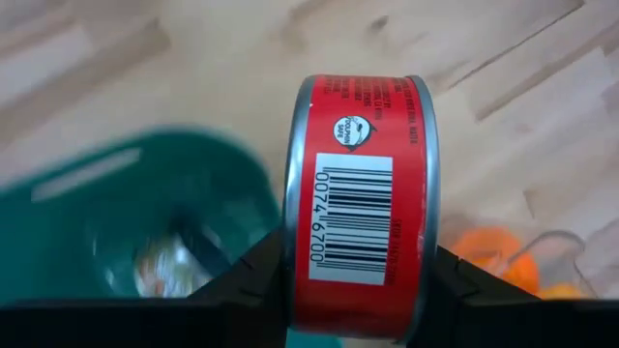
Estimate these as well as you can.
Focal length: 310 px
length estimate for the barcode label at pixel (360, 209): 0.028 meters
